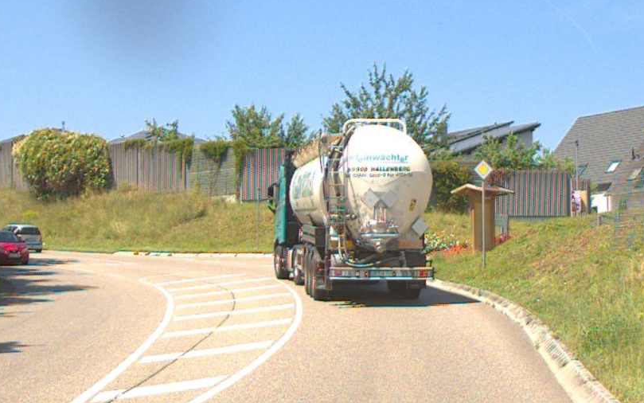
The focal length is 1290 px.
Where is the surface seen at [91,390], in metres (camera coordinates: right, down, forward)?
(-2.40, 1.87, 13.42)

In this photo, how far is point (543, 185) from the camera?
75.1 metres

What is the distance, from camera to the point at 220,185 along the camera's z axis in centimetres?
7896

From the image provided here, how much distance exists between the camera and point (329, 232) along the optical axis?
90.4 feet

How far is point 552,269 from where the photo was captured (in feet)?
94.9

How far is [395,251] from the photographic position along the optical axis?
2787 centimetres

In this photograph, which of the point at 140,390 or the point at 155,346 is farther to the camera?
the point at 155,346

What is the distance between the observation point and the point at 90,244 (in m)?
79.1

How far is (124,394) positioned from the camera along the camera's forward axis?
42.3 feet

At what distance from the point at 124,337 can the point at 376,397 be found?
8653 mm

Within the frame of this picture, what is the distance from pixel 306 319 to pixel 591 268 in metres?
5.74

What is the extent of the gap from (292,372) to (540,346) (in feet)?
14.7

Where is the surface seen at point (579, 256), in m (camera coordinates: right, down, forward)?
(5.82, 1.19, 28.89)

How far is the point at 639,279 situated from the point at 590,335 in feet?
15.8

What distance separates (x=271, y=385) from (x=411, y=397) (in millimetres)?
1836

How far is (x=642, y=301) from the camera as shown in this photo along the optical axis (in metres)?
16.9

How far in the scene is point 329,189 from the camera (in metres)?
27.2

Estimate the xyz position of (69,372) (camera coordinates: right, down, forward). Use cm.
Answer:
(-297, 192, 1524)

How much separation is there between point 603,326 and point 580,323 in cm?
218
